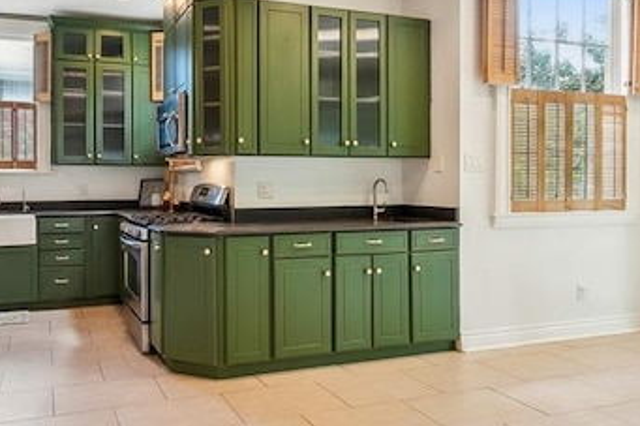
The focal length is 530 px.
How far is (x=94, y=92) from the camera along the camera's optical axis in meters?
5.05

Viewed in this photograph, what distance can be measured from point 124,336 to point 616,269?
394cm

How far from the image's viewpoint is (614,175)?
4.81 m

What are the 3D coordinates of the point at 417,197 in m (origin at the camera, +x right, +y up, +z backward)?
(0.72, 0.13, -4.47)

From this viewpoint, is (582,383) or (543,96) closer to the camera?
(582,383)

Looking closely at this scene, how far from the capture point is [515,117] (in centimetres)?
430

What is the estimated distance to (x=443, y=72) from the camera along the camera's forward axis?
4208 mm

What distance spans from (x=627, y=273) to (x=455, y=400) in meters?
2.48

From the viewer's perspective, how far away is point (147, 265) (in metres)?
3.64

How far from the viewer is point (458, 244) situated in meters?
4.14

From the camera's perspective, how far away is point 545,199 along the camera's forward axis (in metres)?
4.47

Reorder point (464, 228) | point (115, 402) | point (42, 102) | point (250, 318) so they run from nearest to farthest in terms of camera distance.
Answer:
point (115, 402)
point (250, 318)
point (464, 228)
point (42, 102)

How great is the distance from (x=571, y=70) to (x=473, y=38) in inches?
40.9

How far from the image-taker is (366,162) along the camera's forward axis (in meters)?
4.39

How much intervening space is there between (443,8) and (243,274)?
2481mm

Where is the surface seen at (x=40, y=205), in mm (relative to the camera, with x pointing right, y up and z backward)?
(-2895, 68, -5087)

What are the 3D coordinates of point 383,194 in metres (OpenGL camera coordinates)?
(0.47, 0.16, -4.50)

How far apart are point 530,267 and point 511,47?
5.36 feet

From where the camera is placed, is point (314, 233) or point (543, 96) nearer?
point (314, 233)

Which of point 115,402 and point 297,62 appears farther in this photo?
point 297,62

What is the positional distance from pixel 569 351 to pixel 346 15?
9.45 feet

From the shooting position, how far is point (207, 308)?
3.28m

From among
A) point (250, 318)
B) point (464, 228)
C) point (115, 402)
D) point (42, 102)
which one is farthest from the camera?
point (42, 102)
